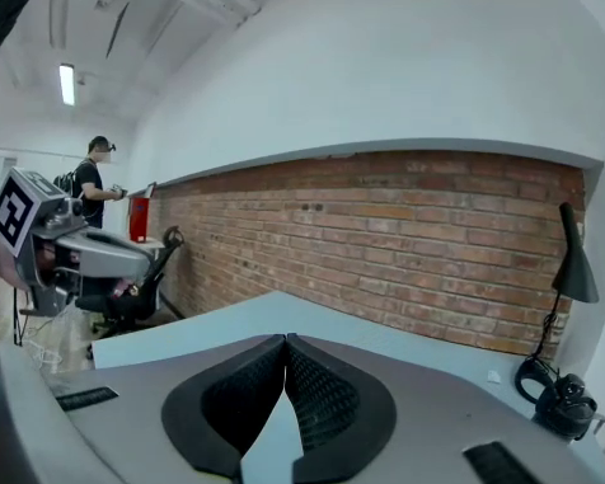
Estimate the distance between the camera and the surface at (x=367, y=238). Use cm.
approximately 75.5 centimetres
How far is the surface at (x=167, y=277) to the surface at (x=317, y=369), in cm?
approximately 255.4 centimetres
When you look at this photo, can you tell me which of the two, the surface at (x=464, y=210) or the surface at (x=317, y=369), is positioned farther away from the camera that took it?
the surface at (x=464, y=210)
